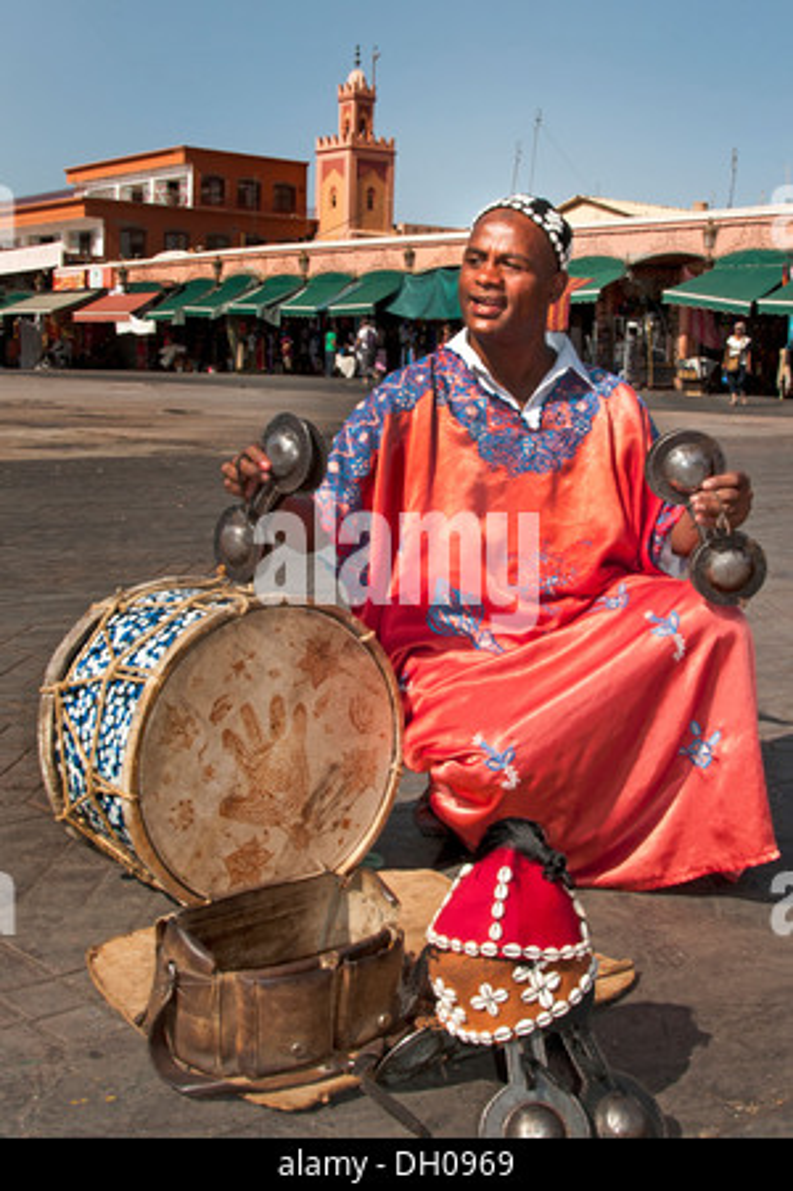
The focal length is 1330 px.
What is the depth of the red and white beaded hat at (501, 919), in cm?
219.3
